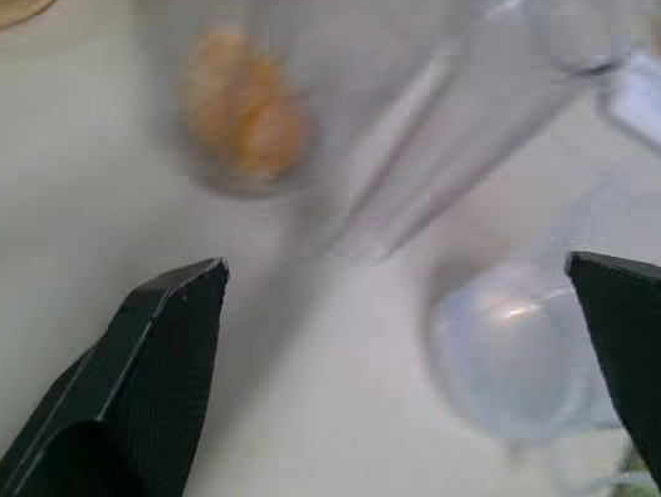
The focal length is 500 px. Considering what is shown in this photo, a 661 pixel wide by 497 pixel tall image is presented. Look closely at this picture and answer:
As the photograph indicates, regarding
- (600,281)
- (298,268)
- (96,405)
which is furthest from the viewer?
(298,268)

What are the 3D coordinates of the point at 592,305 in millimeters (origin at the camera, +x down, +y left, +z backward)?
(11, -51, -94)

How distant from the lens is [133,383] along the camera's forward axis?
62mm

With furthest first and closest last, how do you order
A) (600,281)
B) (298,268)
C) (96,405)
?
(298,268)
(600,281)
(96,405)

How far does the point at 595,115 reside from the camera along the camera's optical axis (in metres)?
0.40

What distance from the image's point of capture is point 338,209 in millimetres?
264

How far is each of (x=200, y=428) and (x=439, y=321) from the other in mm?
192

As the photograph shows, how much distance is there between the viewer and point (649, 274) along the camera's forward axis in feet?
0.25

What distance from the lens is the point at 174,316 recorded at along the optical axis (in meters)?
0.07

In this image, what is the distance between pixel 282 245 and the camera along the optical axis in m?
0.24

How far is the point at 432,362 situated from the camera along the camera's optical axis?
24.7cm

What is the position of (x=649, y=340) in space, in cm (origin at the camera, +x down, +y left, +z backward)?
(1.4, -4.9, -7.5)

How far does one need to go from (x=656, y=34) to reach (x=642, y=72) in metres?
0.10

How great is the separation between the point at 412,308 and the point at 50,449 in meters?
0.21

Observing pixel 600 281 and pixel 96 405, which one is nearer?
pixel 96 405

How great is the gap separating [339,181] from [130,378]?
0.22 metres

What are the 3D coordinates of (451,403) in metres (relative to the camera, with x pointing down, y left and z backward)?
(0.075, -0.059, -0.242)

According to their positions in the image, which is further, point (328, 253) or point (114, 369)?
point (328, 253)

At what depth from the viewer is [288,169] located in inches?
10.46

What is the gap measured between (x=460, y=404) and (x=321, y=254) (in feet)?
0.33

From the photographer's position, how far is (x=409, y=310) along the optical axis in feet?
0.83
